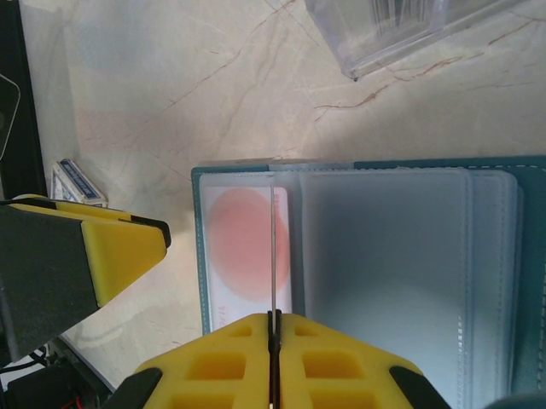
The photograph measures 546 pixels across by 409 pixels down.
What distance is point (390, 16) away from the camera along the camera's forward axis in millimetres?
108

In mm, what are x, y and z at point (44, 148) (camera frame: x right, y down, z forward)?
(-269, -69, 399)

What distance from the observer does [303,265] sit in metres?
0.139

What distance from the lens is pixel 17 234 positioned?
0.404ft

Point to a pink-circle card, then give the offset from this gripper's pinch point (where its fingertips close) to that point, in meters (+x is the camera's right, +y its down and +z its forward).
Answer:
(241, 243), offset (-0.015, -0.017, 0.068)

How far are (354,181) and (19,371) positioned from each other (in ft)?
1.732

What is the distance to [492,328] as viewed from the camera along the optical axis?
0.098 m

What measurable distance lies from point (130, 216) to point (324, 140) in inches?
4.84

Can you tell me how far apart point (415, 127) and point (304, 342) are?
0.251 ft

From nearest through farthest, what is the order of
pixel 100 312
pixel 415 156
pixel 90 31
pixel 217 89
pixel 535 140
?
pixel 535 140, pixel 415 156, pixel 217 89, pixel 90 31, pixel 100 312

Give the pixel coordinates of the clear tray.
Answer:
(401, 25)

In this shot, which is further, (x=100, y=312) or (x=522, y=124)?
(x=100, y=312)

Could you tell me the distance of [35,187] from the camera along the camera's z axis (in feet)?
1.350

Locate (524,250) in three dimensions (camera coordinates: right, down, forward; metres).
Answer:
(0.070, 0.012, 0.091)

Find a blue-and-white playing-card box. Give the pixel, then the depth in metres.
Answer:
(78, 182), 0.298 metres

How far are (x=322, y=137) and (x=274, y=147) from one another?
0.026m

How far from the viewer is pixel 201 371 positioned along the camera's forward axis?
0.069 m

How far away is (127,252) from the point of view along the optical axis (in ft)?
0.473

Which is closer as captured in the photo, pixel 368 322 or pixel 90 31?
pixel 368 322

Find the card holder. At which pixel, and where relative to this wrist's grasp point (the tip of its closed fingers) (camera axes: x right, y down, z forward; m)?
(409, 256), offset (0.044, -0.019, 0.014)

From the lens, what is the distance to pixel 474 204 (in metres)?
0.097
